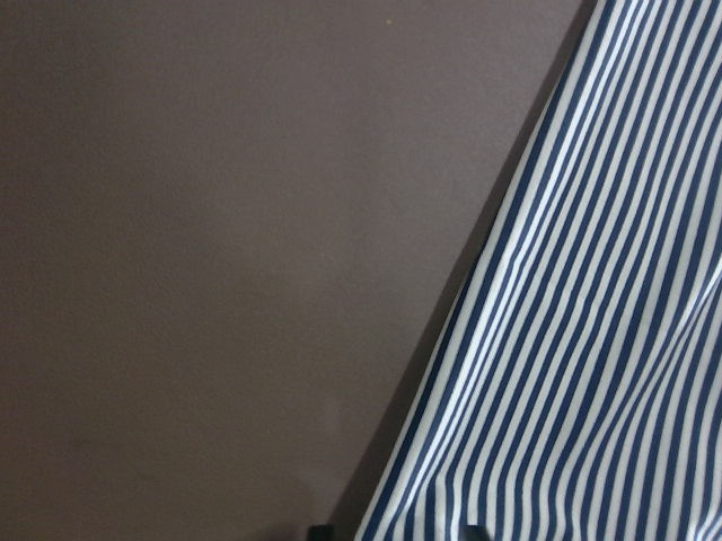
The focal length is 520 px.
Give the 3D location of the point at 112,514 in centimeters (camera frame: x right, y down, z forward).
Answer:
(-7.0, 6.8, 14.6)

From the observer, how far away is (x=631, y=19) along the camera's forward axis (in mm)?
194

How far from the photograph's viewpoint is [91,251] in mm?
145

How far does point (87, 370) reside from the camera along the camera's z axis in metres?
0.145

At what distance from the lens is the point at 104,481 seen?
146mm

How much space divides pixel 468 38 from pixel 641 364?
0.132m

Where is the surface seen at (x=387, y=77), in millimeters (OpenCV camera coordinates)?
(8, -63, 167)

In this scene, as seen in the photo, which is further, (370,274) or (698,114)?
(698,114)

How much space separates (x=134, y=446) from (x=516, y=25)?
181 millimetres

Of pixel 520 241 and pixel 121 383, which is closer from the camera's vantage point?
pixel 121 383

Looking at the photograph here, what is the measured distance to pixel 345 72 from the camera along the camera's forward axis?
0.164 meters

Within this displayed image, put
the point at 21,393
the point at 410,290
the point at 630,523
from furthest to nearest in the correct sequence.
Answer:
1. the point at 630,523
2. the point at 410,290
3. the point at 21,393

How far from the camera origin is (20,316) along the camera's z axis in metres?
0.140

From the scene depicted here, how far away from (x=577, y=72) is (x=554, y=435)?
12.9cm

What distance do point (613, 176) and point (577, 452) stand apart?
0.334 ft

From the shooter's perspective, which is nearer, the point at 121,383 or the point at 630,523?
the point at 121,383

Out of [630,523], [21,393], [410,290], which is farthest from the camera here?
[630,523]

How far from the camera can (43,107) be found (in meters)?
0.141

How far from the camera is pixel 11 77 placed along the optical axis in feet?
0.455

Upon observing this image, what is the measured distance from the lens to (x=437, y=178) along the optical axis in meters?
0.172

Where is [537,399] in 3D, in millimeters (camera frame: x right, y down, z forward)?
(62, 44, 184)

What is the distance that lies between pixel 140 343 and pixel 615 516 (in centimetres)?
17.7

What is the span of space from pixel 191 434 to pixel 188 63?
4.22 inches
